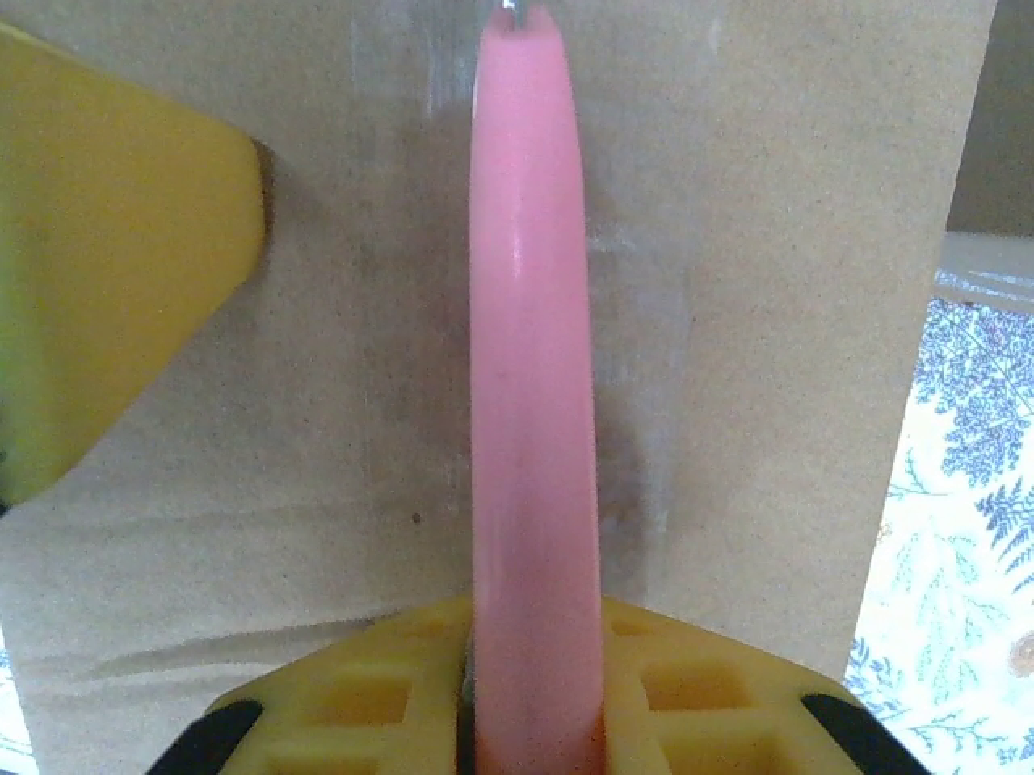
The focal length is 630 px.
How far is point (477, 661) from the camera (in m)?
0.059
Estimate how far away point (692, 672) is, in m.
0.071
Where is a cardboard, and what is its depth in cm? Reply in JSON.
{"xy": [270, 504], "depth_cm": 8.4}
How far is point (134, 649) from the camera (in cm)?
8.3
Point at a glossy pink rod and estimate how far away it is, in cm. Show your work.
Pixel: (533, 444)
Opposite edges: (471, 392), (589, 390)
Apparent span = √((589 - 471)² + (392 - 390)²) = 118 px
Real span ≈ 1.1 cm
Distance = focal length × real span / apparent span = 630 × 1.1 / 118 = 5.9 cm
